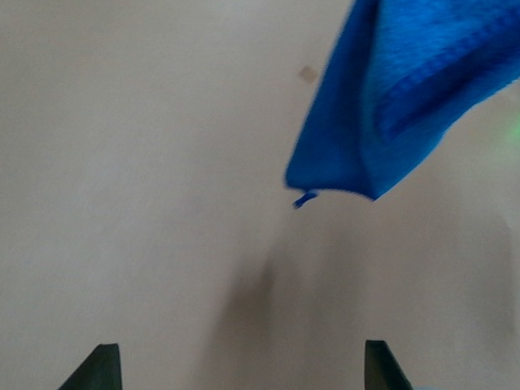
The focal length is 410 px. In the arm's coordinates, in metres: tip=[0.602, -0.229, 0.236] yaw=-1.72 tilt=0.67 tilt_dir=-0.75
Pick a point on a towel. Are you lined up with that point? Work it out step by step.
Towel: at (457, 13)
Where the gripper would land if lowered vertically: (150, 374)
Error right in the image ≈ 0.059 m
Error up in the image ≈ 0.123 m
Image right, in the arm's axes = (cos(yaw), sin(yaw)) = (cos(-1.72), sin(-1.72)) = (-0.149, -0.989)
Image up, in the arm's axes = (-sin(yaw), cos(yaw)) = (0.989, -0.149)
Move = error right × image right + error up × image up = 0.059 × (-0.149, -0.989) + 0.123 × (0.989, -0.149) = (0.113, -0.077) m
New position = tip + move = (0.602, -0.229) + (0.113, -0.077) = (0.715, -0.306) m
Distance to move = √(0.113² + (-0.077)²) = 0.137 m
Lined up (within 0.02 m)? 0.137 ≥ 0.02, so no
